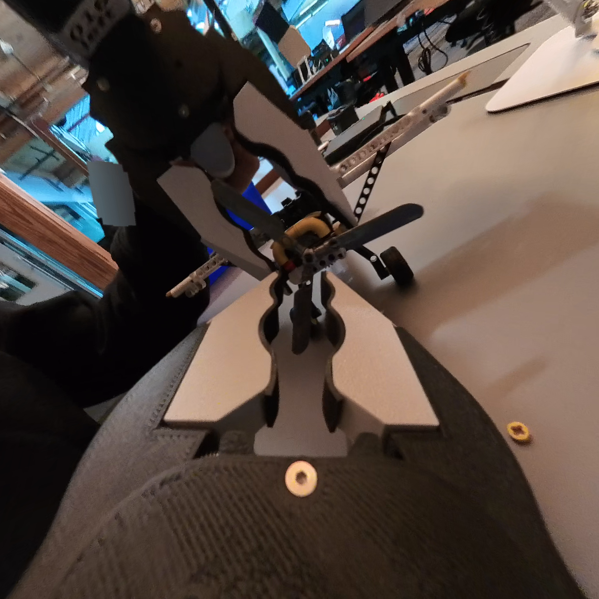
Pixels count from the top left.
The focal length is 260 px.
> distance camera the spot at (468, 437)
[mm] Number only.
61
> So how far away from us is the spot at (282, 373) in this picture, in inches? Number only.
9.3
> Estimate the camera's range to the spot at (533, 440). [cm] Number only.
11.2
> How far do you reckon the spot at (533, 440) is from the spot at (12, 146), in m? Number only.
6.840
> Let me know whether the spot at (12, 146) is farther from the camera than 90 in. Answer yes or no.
yes
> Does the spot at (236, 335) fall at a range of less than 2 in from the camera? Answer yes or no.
no
